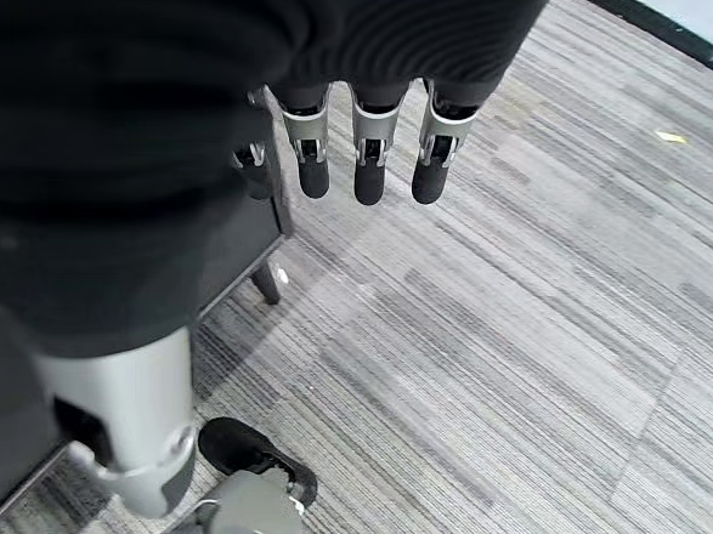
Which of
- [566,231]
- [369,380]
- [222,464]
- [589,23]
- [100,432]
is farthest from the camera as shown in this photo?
[589,23]

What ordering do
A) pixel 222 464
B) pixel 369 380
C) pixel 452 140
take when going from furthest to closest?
pixel 369 380 > pixel 222 464 > pixel 452 140

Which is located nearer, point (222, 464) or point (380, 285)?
point (222, 464)

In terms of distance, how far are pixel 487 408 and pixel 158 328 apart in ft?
1.980

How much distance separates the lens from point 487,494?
1.795 feet

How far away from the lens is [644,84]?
0.921 m

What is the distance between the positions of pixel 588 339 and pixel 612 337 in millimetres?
41

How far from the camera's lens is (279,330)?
629 millimetres

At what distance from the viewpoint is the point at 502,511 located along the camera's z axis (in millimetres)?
540

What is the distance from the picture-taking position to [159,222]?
0.207 ft

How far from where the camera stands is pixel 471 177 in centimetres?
78.4

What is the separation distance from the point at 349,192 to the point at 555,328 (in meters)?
0.440

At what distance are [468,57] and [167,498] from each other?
150mm

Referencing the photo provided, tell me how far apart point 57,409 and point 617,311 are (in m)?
0.789

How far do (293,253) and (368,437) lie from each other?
0.336m

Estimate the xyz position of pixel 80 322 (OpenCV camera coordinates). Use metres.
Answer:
(-0.058, 0.012, 0.078)

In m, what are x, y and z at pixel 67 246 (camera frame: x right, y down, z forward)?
(-0.051, -0.004, 0.066)

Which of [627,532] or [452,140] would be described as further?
[627,532]

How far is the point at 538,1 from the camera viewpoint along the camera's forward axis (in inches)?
2.64

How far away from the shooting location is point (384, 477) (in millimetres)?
546

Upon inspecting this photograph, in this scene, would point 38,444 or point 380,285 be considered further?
point 380,285

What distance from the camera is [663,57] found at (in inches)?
37.98

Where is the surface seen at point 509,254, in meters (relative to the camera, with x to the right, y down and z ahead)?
(0.279, -0.022, 0.715)
